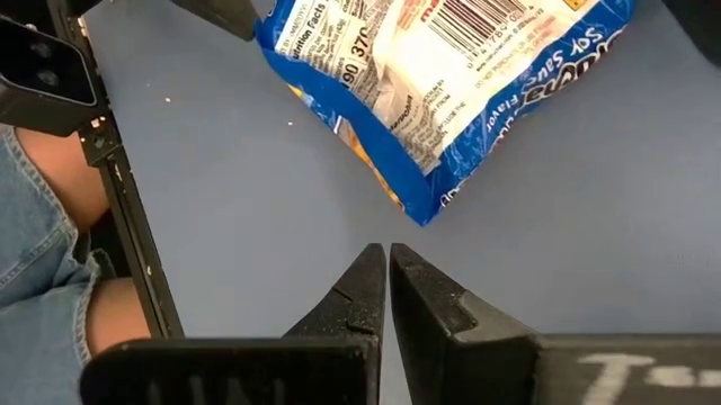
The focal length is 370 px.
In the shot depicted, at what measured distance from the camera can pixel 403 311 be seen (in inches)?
3.28

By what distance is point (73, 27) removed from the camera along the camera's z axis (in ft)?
0.726

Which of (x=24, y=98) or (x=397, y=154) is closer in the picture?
(x=397, y=154)

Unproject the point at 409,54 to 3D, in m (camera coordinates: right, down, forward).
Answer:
(0.017, -0.050, 0.125)

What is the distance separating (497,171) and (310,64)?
0.290 ft

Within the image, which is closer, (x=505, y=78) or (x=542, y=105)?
(x=505, y=78)

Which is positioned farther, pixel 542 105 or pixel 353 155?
pixel 353 155

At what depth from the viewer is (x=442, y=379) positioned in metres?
0.061

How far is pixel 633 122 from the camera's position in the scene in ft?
0.434

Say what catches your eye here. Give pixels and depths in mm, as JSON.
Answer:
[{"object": "packet", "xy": [452, 78], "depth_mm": 120}]

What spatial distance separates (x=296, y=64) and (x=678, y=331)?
172mm

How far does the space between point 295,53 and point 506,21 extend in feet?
0.275

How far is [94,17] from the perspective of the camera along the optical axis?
0.719 feet

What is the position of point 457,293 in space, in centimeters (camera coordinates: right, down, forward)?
(2.0, 1.8, 7.3)

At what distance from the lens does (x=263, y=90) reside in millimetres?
179

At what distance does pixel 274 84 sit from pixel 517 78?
0.112 metres

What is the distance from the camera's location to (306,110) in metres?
0.172

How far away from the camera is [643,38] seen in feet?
0.437
